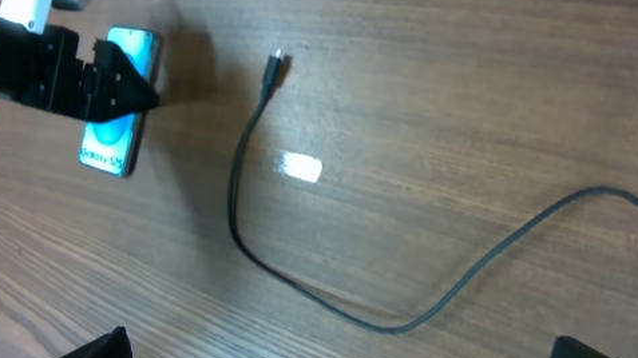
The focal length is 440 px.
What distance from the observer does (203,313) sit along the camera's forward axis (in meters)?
0.380

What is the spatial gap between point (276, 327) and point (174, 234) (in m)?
0.132

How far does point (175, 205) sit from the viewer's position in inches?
15.97

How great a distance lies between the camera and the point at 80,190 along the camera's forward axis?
46.3 cm

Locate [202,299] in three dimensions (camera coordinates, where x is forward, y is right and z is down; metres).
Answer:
(0.382, -0.102, 0.107)

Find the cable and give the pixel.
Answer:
(316,298)

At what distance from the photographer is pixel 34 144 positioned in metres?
0.504

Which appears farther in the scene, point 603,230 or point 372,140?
point 372,140

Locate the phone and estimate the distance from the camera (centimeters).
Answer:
(111, 143), 43.7 centimeters

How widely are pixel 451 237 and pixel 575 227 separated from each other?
0.078 meters

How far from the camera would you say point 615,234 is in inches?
10.04

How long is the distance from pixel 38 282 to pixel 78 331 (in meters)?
0.081

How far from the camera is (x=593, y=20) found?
273 mm

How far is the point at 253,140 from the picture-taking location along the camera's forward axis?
1.234ft

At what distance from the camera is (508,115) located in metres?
0.289

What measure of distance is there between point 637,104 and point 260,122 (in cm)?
27.2

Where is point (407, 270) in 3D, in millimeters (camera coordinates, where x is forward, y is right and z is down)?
(308, 64, 66)

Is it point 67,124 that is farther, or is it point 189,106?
point 67,124

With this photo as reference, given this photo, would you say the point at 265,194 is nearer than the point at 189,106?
Yes
